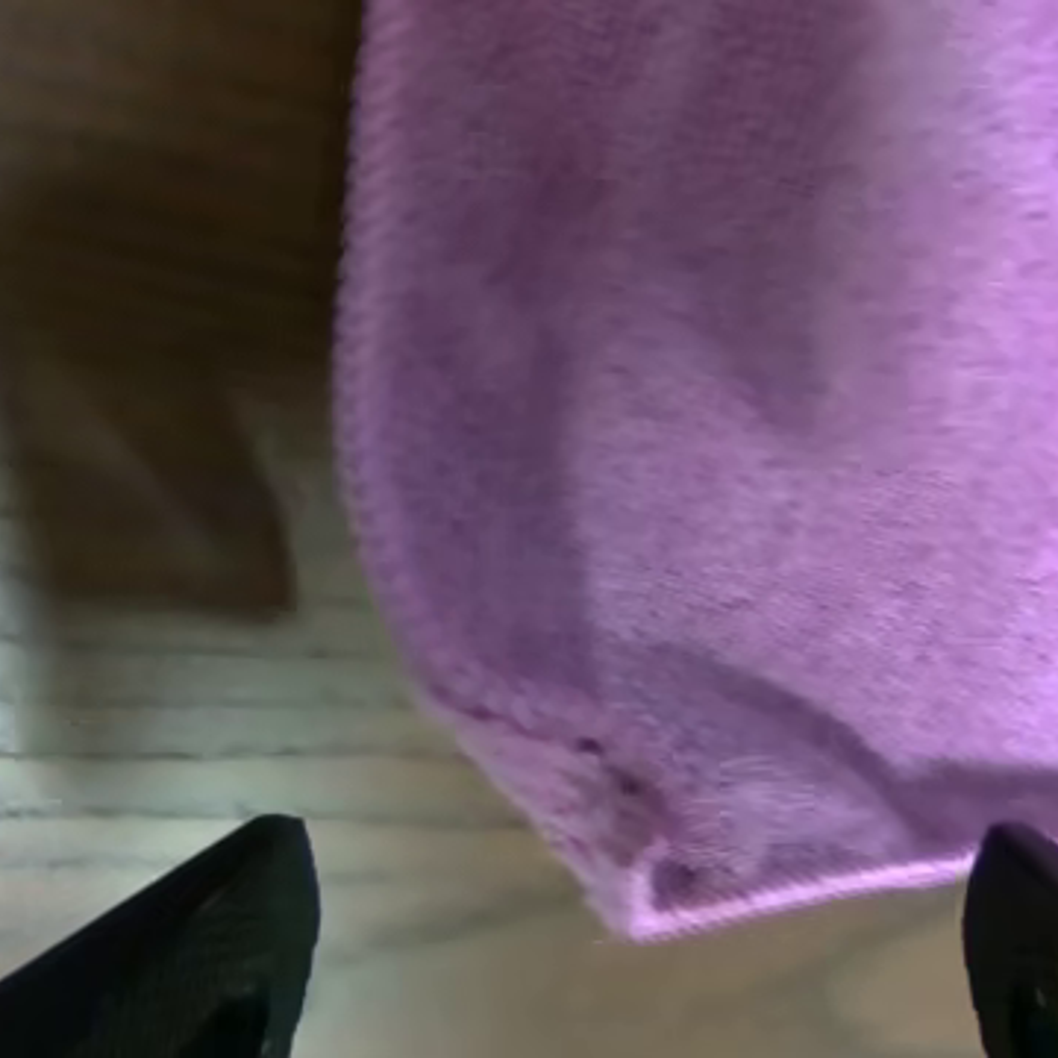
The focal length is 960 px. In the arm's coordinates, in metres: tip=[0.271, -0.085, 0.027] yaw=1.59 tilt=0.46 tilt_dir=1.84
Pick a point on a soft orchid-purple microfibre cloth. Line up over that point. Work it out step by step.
Soft orchid-purple microfibre cloth: pixel (956, 348)
Spot straight below the gripper: (530, 732)
Offset right in the picture ≈ 0.075 m
Offset up in the picture ≈ 0.041 m
Picture right, in the arm's axes = (cos(yaw), sin(yaw)) = (cos(1.59), sin(1.59)) = (-0.019, 1.000)
Picture up, in the arm's axes = (-sin(yaw), cos(yaw)) = (-1.000, -0.019)
Move = offset right · picture right + offset up · picture up = 0.075 · (-0.019, 1.000) + 0.041 · (-1.000, -0.019) = (-0.042, 0.074) m
Goal = tip + move = (0.271, -0.085) + (-0.042, 0.074) = (0.229, -0.011) m
Length of the move = √((-0.042)² + 0.074²) = 0.085 m
Lined up already (within 0.02 m)? 0.085 ≥ 0.02, so no
